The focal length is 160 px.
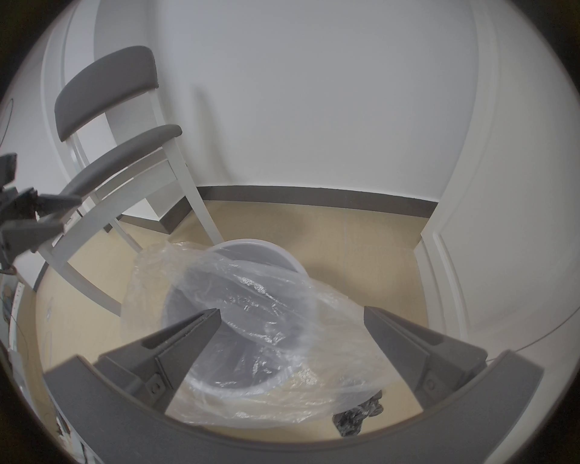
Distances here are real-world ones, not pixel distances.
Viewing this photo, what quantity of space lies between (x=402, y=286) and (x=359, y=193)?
388 millimetres

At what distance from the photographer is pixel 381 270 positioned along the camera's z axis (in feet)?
1.48

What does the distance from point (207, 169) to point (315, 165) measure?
0.53 meters

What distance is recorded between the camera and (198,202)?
28.6 centimetres

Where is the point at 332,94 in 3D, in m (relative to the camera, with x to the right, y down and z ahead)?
(0.133, -0.428, 0.375)

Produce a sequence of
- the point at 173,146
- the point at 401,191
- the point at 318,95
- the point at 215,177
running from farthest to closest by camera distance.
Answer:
the point at 215,177 > the point at 401,191 > the point at 318,95 > the point at 173,146

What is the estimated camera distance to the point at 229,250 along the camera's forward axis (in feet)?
0.85

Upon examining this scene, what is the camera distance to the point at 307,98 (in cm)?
40.1

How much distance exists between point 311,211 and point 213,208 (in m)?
0.51

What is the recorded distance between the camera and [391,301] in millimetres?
378

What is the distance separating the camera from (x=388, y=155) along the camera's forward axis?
18.26 inches

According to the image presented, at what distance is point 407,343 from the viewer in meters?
0.05

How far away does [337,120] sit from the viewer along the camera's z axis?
0.43m

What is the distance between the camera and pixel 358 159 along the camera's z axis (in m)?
0.51

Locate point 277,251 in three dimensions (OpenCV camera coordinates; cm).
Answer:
(-1.9, 2.9, 23.9)

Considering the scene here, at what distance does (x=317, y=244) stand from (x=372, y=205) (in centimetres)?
30.8

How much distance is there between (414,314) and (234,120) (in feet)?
2.90

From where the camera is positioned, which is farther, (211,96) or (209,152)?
(209,152)

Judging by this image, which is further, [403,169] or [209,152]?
[209,152]

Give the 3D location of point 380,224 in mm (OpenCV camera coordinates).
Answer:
(371, -33, 585)

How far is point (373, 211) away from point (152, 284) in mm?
979

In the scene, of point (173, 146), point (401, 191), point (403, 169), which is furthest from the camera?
point (401, 191)

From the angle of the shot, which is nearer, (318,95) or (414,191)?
(318,95)
